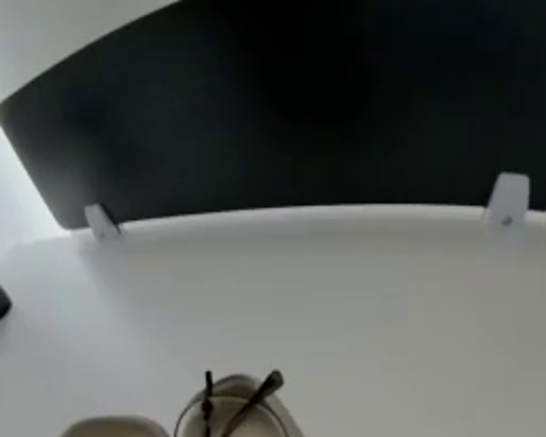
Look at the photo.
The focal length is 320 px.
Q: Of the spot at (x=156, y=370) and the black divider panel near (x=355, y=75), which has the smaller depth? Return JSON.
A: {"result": "spot at (x=156, y=370)"}
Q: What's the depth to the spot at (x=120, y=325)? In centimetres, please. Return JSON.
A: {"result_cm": 28.7}
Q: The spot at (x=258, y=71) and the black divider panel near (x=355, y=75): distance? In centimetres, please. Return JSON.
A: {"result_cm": 8.9}
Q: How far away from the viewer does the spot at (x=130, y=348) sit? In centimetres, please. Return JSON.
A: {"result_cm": 25.6}
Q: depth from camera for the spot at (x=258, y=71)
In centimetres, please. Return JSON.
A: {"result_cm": 31.9}
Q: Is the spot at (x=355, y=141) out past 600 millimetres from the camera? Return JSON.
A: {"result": false}
